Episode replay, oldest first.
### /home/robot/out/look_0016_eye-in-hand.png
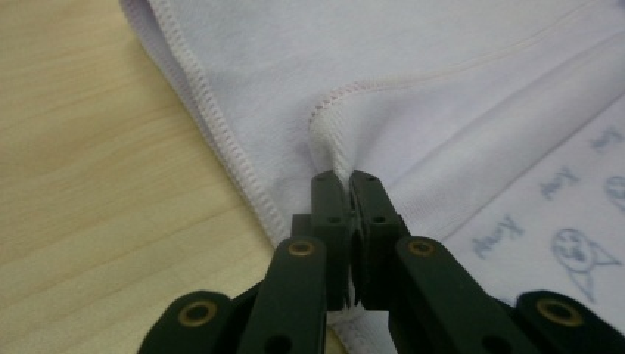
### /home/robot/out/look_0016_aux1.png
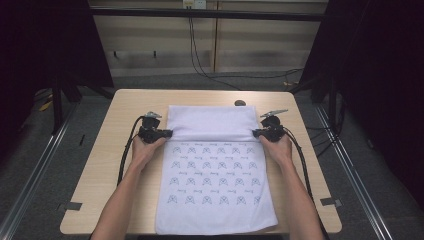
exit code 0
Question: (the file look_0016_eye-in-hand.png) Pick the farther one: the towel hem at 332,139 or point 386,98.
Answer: point 386,98

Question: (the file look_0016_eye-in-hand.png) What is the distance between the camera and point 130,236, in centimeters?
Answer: roughly 10.6 cm

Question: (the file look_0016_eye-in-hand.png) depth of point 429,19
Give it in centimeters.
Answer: roughly 20.1 cm

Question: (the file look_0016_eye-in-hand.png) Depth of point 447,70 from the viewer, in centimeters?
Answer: roughly 18.3 cm

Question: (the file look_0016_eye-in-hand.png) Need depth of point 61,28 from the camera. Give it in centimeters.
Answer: roughly 14.5 cm

